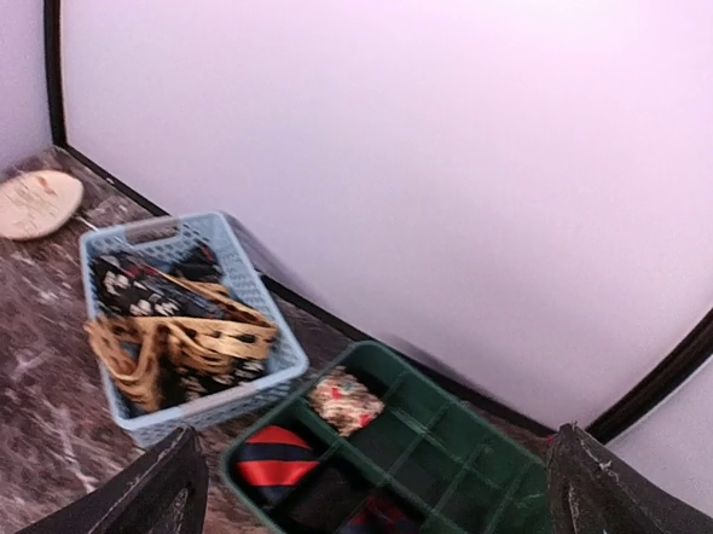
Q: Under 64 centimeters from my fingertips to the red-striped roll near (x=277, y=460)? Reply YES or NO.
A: YES.
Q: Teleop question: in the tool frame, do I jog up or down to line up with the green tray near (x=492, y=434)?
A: Down.
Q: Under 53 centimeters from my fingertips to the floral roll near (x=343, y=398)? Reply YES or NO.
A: YES.
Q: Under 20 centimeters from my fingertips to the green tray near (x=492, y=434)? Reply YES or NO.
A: NO.
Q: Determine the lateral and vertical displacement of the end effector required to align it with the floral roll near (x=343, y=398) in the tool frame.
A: Left: 3.4 centimeters, down: 22.9 centimeters.
